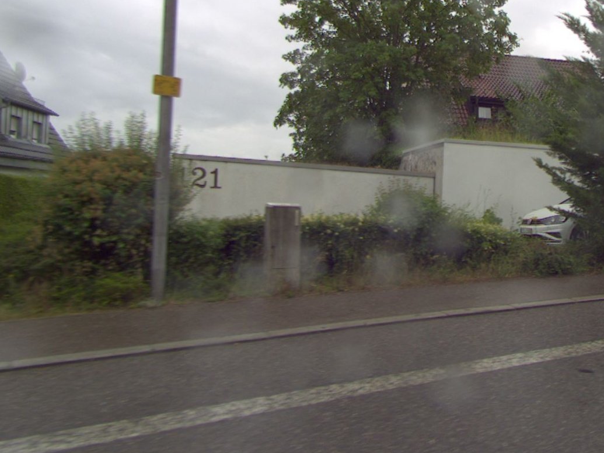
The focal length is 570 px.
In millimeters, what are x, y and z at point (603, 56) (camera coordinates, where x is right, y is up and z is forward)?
(4962, 2693, 8723)

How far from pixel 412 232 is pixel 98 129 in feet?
13.9

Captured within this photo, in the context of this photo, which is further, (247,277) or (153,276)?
(247,277)

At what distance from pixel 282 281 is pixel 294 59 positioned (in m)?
15.1

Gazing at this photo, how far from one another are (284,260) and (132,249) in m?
1.70

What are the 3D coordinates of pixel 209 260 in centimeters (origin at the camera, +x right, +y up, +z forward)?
(-111, -39, 738)

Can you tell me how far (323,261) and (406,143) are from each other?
9.05 meters

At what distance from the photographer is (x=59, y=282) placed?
675cm

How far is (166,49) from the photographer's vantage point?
6.37 m

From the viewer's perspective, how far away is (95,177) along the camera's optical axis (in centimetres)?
664

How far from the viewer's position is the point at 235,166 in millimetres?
12710

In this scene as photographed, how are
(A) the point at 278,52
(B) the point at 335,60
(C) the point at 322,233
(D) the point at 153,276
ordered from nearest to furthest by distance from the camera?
(D) the point at 153,276 → (C) the point at 322,233 → (B) the point at 335,60 → (A) the point at 278,52

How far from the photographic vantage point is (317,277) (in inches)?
299

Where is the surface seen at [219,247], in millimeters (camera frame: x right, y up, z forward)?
(-1045, -246, 7743)

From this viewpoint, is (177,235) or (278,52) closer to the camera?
(177,235)

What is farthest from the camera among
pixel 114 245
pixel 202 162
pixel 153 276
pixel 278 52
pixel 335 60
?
pixel 278 52

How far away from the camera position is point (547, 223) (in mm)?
10551

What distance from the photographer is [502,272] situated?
8.21m

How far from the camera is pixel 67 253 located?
22.7ft

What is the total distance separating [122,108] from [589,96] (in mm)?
6994

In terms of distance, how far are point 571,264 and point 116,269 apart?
6.47m

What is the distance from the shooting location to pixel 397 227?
26.1 feet

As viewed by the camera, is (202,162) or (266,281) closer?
(266,281)
